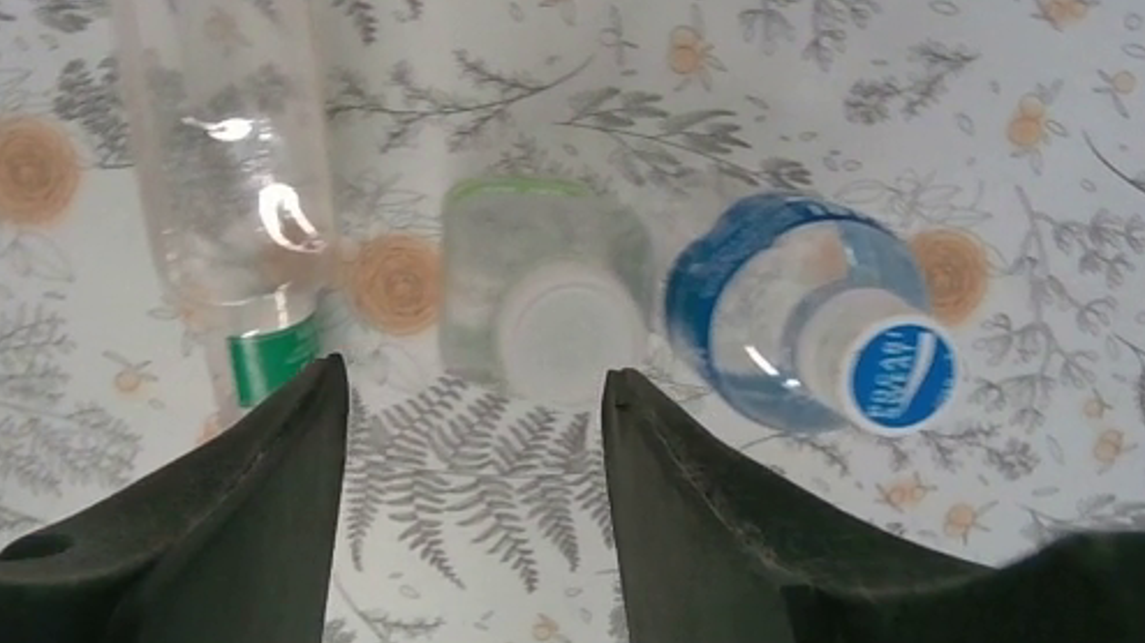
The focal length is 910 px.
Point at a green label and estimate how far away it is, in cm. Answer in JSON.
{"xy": [267, 361], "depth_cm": 31.2}
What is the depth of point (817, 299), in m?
0.220
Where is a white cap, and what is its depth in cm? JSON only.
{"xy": [570, 322], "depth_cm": 19.7}
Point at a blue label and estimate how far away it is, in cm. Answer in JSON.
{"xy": [905, 364], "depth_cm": 20.1}
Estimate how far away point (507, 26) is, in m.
0.340
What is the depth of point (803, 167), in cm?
35.4
